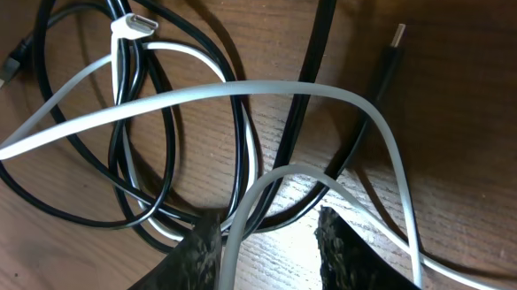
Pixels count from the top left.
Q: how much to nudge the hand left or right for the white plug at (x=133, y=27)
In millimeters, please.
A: 53 millimeters to the left.
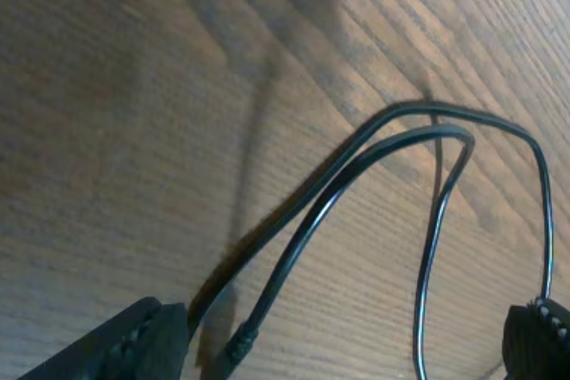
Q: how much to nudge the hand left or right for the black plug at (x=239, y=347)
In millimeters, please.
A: 37 millimeters to the left.
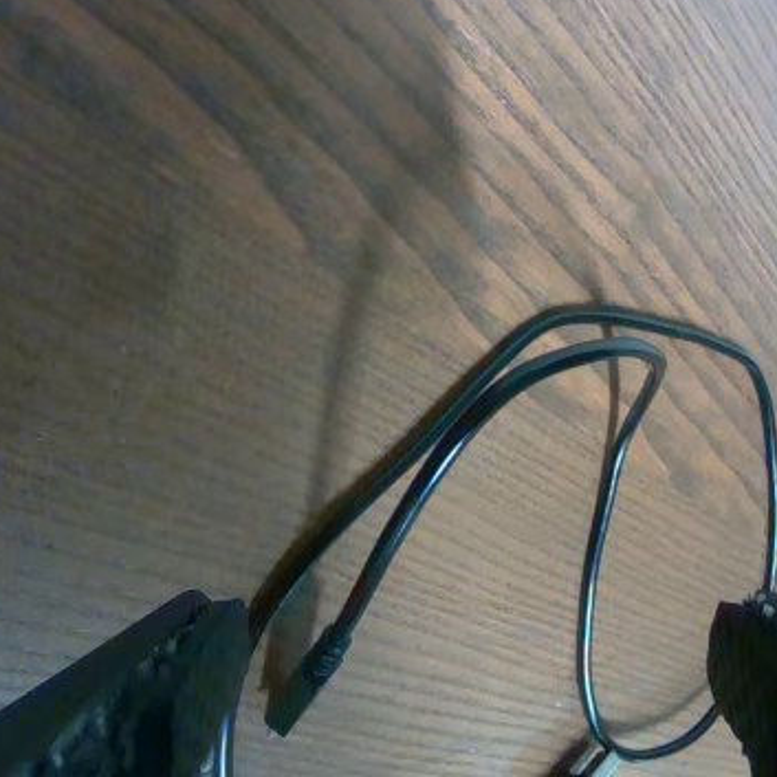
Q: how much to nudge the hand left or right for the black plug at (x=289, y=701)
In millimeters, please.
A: 45 millimeters to the left.
